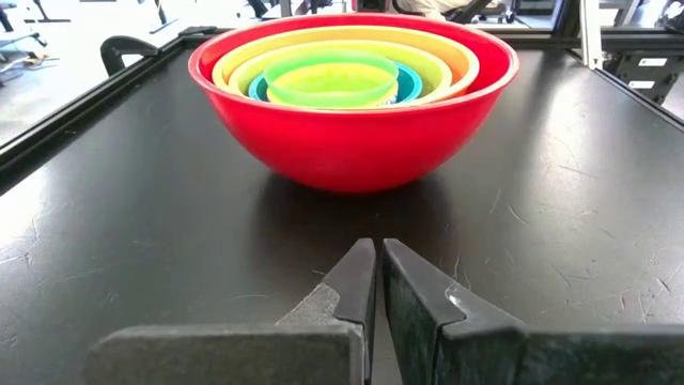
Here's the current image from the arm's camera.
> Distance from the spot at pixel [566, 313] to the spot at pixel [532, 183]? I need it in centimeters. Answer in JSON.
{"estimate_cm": 13.0}
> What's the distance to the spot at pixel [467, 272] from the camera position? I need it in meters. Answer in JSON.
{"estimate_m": 0.228}
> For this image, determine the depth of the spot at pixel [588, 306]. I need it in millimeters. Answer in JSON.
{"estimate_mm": 206}
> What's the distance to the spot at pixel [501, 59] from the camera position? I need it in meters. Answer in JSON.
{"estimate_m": 0.262}
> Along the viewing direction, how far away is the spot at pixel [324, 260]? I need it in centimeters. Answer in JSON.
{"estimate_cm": 23.8}
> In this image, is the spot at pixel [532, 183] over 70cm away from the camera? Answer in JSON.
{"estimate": false}
